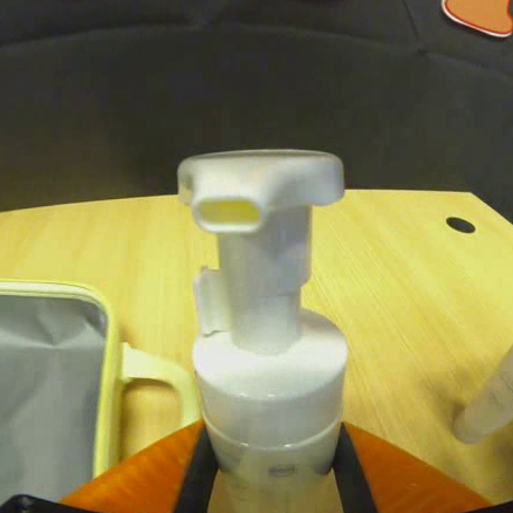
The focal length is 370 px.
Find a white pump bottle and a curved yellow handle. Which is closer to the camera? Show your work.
White pump bottle: pixel (269, 346), depth ≈ 10.3 cm
Curved yellow handle: pixel (144, 366), depth ≈ 28.2 cm
Compare the depths: 10.3 < 28.2
Answer: white pump bottle
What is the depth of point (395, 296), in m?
0.45
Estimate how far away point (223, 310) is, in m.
0.11
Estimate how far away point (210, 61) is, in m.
0.40
